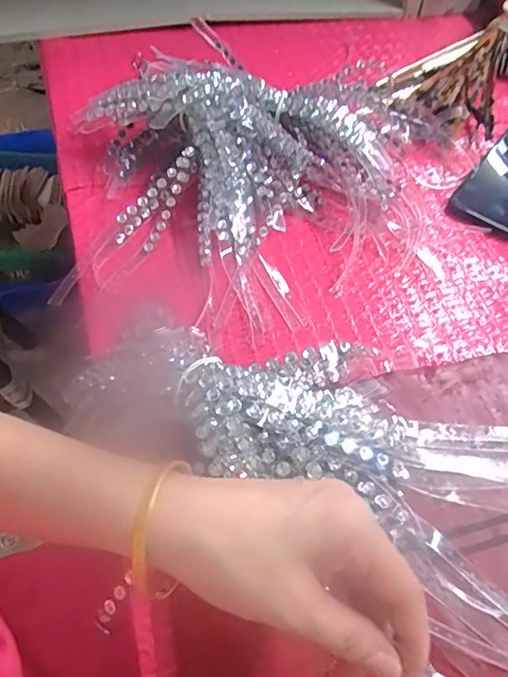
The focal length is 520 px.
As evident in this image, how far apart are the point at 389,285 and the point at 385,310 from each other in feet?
0.090

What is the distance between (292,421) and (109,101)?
1.186 feet

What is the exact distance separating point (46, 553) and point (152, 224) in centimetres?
29.9

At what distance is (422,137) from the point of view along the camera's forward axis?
54.4 cm

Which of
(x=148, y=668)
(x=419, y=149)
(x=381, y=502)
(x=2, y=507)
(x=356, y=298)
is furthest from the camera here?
(x=419, y=149)

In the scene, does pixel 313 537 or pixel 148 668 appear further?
pixel 148 668

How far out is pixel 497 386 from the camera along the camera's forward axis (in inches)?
14.41

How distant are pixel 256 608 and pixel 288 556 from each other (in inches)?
0.83

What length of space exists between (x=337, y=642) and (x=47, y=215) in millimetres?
1307

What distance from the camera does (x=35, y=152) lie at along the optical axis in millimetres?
1420

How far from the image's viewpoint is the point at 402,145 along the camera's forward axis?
1.761 feet

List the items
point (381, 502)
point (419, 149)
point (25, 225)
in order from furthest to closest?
point (25, 225), point (419, 149), point (381, 502)

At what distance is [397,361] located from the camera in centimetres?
39.5

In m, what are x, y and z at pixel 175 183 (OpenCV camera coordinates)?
(-0.070, -0.139, 0.466)

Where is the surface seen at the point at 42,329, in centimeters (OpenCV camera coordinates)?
(-54.2, -2.2, 133.7)

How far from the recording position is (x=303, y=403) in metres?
0.310

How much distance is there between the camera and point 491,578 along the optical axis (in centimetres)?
29.6

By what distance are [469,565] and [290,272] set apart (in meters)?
0.255

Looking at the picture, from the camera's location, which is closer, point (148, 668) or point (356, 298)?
point (148, 668)

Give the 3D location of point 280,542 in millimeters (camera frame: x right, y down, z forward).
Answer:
(10, 73, 187)

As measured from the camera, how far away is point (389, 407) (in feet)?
1.165

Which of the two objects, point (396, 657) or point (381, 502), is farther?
point (381, 502)

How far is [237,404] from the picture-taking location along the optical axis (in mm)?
292
